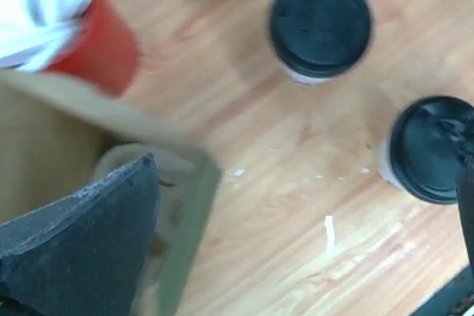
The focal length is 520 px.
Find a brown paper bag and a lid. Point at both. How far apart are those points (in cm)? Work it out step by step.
Brown paper bag: pixel (42, 135), depth: about 32.6 cm
Lid: pixel (320, 23), depth: about 42.8 cm
Gap in the image plane: about 19.6 cm
Depth gap = 42.8 - 32.6 = 10.2 cm
Total distance = sqrt(gap in the image plane^2 + depth gap^2) = sqrt(19.6^2 + 10.2^2) = 22.1 cm
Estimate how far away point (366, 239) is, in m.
0.52
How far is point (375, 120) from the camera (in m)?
0.54
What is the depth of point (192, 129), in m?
0.52
